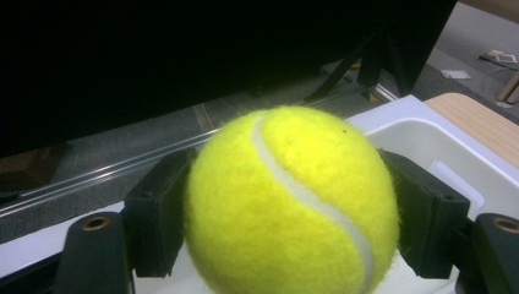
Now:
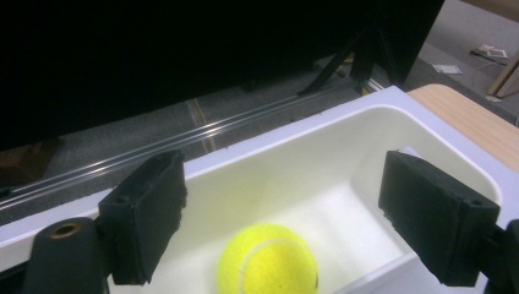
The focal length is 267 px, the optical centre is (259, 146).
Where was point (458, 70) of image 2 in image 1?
[467, 75]
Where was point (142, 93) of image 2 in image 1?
[150, 99]
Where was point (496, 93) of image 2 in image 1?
[506, 99]
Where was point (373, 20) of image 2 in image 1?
[382, 25]
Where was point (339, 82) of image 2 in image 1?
[346, 88]
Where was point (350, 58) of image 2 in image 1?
[358, 63]
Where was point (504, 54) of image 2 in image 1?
[514, 59]
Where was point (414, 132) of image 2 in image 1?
[445, 147]
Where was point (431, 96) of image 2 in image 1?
[448, 105]
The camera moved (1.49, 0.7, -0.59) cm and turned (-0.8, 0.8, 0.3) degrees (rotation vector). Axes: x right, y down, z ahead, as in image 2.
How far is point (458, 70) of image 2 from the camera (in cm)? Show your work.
In image 1: (467, 75)
Lens distortion: small
Without the rotation = (467, 75) rotated by (0.8, -0.8, -0.3) degrees = (461, 71)
Parallax in x = 461 - 458 = 3 px, too small to triangulate
Estimated depth: about 155.2 cm
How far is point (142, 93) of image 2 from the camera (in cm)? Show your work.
In image 1: (150, 99)
Lens distortion: small
Without the rotation = (150, 99) rotated by (0.8, -0.8, -0.3) degrees = (145, 95)
Parallax in x = 145 - 142 = 3 px, too small to triangulate
Estimated depth: about 104.7 cm
